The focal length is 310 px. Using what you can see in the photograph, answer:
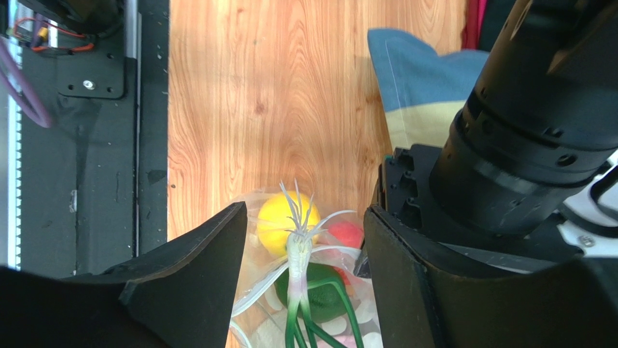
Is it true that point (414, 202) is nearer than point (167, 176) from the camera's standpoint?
Yes

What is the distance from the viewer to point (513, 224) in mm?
140

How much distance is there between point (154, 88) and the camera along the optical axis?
0.394 m

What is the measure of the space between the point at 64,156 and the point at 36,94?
7.7 centimetres

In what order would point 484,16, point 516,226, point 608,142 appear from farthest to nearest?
point 484,16 > point 516,226 > point 608,142

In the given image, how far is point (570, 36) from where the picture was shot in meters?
0.093

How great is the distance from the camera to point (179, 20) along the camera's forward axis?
0.394m

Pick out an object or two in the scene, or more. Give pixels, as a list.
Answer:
- spring onion (299,254)

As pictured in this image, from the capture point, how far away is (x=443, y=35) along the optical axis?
1.584 feet

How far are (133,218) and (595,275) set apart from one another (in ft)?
1.424

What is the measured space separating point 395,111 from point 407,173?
0.756 ft

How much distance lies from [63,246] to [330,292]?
1.043ft

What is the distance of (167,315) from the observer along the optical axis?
0.067 meters

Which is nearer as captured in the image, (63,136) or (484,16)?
(63,136)

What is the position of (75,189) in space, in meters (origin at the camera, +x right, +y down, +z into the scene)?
(-0.273, 0.020, 0.366)

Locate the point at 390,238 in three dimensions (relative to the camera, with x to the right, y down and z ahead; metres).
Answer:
(0.027, 0.021, 0.099)

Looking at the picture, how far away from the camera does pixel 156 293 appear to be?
2.41 inches

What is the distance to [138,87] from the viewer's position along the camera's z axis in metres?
0.390
